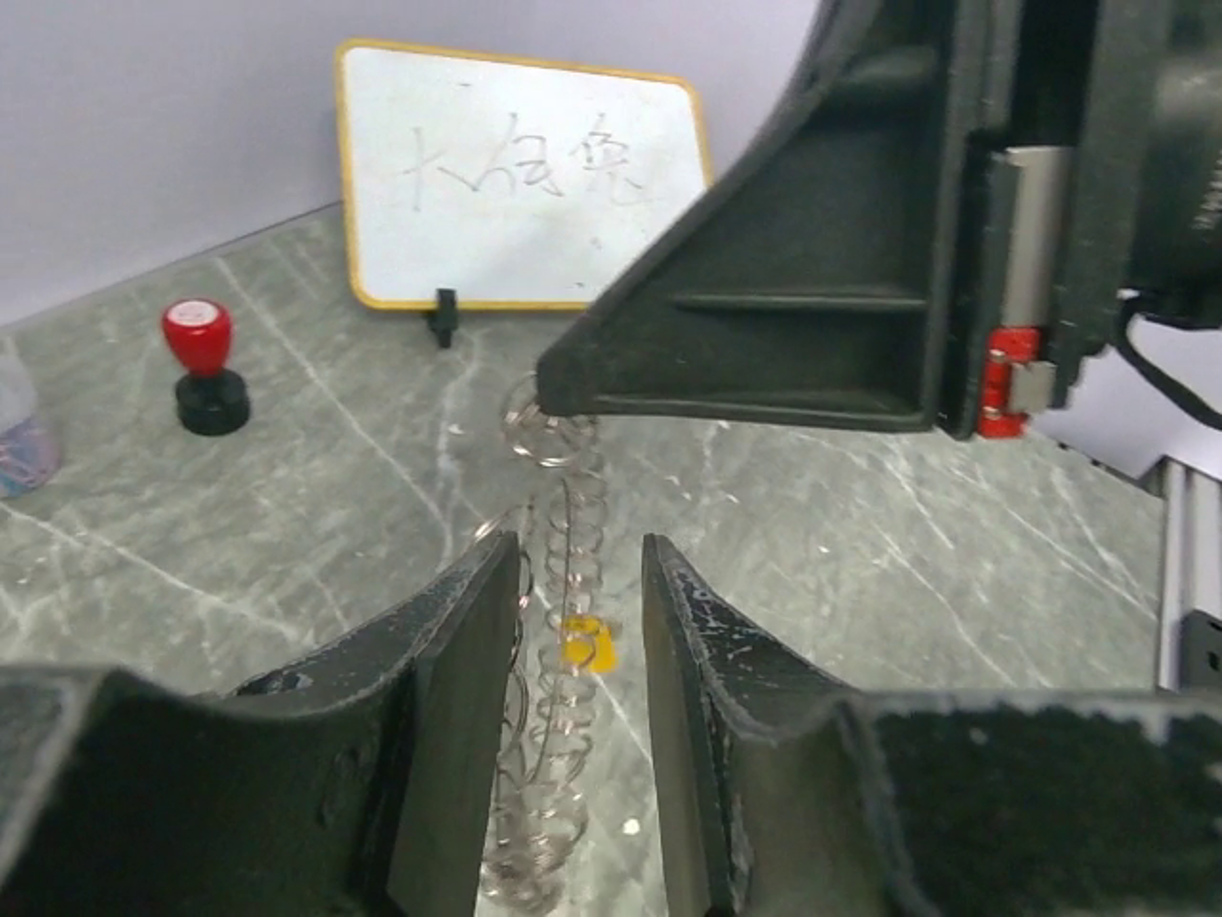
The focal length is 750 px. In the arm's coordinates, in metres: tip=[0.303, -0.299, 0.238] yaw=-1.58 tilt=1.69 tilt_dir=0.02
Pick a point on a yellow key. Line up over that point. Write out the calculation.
Yellow key: pixel (589, 648)
Spot straight below the gripper: (515, 912)
Error right in the image ≈ 0.025 m
Error up in the image ≈ 0.126 m
Image right, in the arm's axes = (cos(yaw), sin(yaw)) = (cos(-1.58), sin(-1.58)) = (-0.009, -1.000)
Image up, in the arm's axes = (-sin(yaw), cos(yaw)) = (1.000, -0.009)
Move = error right * image right + error up * image up = 0.025 * (-0.009, -1.000) + 0.126 * (1.000, -0.009) = (0.126, -0.026) m
Goal = tip + move = (0.303, -0.299) + (0.126, -0.026) = (0.429, -0.325) m
Distance to move = sqrt(0.126^2 + (-0.026)^2) = 0.129 m
Lined up before the move (within 0.02 m)? 0.129 >= 0.02, so no
